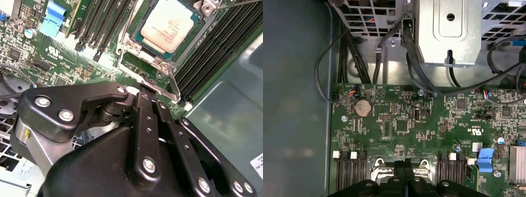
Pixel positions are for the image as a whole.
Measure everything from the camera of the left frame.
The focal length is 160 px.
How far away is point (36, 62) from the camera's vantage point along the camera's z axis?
0.181m

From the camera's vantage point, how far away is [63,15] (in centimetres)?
16.3

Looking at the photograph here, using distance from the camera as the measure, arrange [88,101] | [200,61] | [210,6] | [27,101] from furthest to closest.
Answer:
[200,61], [210,6], [88,101], [27,101]

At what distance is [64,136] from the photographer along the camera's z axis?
68mm

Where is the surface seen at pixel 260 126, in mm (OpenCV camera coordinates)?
(106, 24, 132)

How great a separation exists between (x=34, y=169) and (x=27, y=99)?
133 millimetres

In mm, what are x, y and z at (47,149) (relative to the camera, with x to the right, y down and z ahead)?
(-34, 21, 65)

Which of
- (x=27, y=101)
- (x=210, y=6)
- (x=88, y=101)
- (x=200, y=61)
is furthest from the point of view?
(x=200, y=61)

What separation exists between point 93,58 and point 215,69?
143 millimetres

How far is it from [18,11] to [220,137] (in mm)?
239

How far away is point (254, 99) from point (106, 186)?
0.156 m

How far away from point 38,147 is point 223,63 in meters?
0.199

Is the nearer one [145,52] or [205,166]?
[205,166]

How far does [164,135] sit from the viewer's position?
0.326 ft

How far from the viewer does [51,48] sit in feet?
0.599

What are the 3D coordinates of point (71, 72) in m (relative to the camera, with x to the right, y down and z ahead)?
(-0.073, -0.031, 0.197)

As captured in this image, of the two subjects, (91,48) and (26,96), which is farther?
(91,48)

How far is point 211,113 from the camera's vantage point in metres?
0.186

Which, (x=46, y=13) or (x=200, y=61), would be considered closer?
(x=46, y=13)

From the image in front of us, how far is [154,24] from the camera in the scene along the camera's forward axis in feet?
0.531

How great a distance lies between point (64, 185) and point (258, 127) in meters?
0.152

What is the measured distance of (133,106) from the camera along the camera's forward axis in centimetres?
11.7

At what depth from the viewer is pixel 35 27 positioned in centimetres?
17.1
